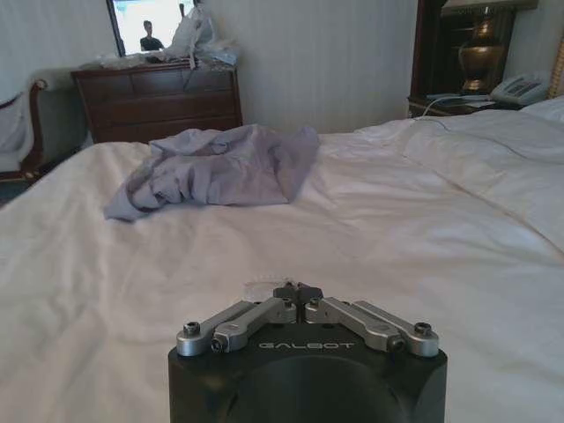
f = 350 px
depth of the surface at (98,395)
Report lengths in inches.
Approx. 13.1 in

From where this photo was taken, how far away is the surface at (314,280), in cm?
Approx. 46.7 cm

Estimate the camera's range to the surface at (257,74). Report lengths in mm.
Approx. 2999 mm

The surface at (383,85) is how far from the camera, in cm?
Approx. 313.5 cm

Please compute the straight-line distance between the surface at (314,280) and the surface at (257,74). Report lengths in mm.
Approx. 2857 mm

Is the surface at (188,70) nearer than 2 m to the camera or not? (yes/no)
No

